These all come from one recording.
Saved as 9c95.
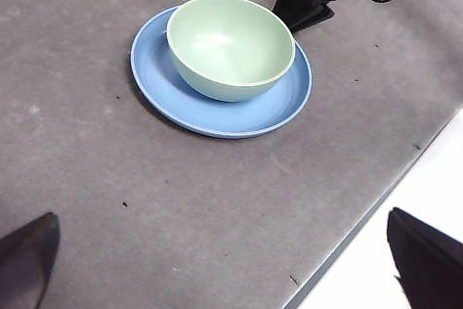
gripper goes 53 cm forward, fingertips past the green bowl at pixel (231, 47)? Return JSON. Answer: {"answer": true}
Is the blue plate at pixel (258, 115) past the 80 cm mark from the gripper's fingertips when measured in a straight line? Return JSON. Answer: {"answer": false}
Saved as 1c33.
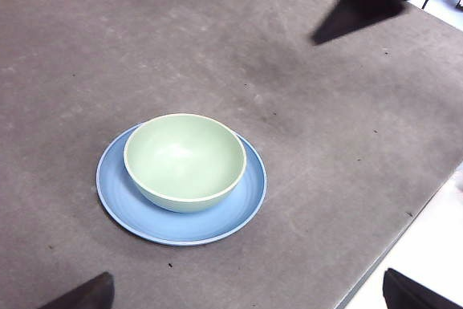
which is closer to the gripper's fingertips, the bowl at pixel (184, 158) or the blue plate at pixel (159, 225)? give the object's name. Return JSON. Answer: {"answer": "blue plate"}
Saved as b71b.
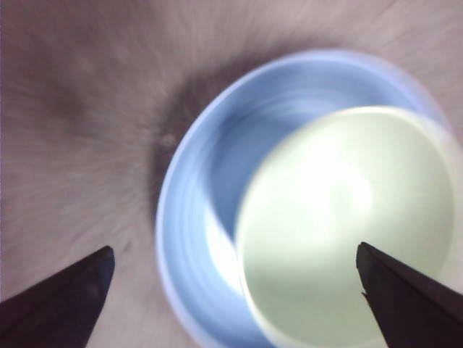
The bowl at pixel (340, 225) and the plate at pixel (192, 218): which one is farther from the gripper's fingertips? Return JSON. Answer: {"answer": "bowl"}
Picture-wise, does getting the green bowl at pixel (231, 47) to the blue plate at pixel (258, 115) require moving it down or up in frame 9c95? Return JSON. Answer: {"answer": "down"}
